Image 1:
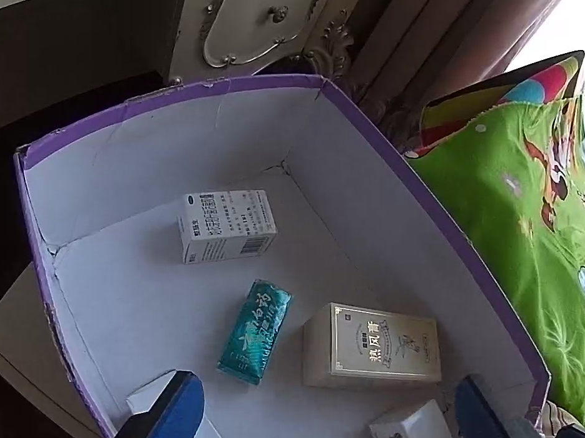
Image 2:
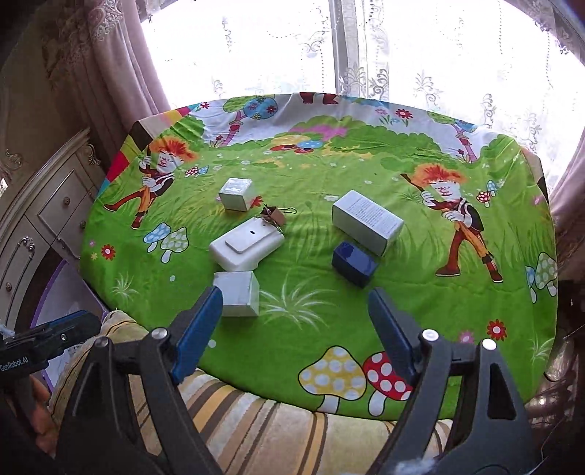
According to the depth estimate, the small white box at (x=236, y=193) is 32.3 cm from the camera.
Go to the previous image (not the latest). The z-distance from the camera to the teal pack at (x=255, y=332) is 26.1 cm.
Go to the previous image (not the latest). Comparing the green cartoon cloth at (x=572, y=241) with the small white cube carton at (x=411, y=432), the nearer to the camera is the small white cube carton.
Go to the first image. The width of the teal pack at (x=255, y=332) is 3.1 cm.
